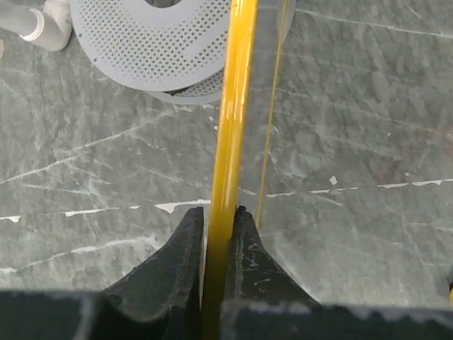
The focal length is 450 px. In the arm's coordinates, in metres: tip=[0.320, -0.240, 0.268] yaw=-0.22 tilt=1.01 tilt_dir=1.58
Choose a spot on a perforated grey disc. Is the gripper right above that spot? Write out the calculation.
Perforated grey disc: pixel (154, 44)
Going straight down, the gripper lands at: (335, 211)
Gap right in the picture ≈ -0.141 m
Gap up in the picture ≈ 0.140 m
Picture right, in the arm's axes = (cos(yaw), sin(yaw)) = (cos(-0.22), sin(-0.22)) = (0.976, -0.218)
Picture up, in the arm's axes = (-sin(yaw), cos(yaw)) = (0.218, 0.976)
Move = gap right × picture right + gap up × picture up = -0.141 × (0.976, -0.218) + 0.140 × (0.218, 0.976) = (-0.107, 0.167) m
Goal = tip + move = (0.320, -0.240) + (-0.107, 0.167) = (0.213, -0.073) m
Length of the move = √((-0.107)² + 0.167²) = 0.198 m
Lined up (within 0.02 m)? 0.198 ≥ 0.02, so no
